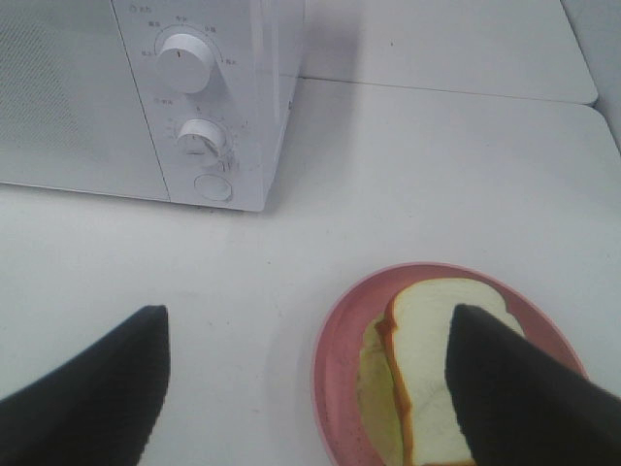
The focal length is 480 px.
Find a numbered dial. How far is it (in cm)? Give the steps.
Position in the image: (186, 60)
Edge pixels: (175, 90), (194, 36)
Size in pixels = sqrt((194 - 175)**2 + (90 - 36)**2) = 57 px
Actual size ~ 4.0 cm
Distance from the camera = focal length * actual size / size in pixels = 480 * 4.0 / 57 = 33.7 cm
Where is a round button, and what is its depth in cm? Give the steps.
Position in the image: (212, 186)
Edge pixels: (195, 187), (231, 187)
Size in pixels = 231 - 195 = 36 px
Actual size ~ 3.4 cm
Distance from the camera = focal length * actual size / size in pixels = 480 * 3.4 / 36 = 45.3 cm
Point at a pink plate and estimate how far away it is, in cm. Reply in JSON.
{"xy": [359, 306], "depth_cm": 41.0}
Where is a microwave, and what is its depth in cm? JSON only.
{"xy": [146, 99], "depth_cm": 37.8}
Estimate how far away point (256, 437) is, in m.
0.359
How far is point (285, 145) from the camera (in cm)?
55.7
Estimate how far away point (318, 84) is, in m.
0.630
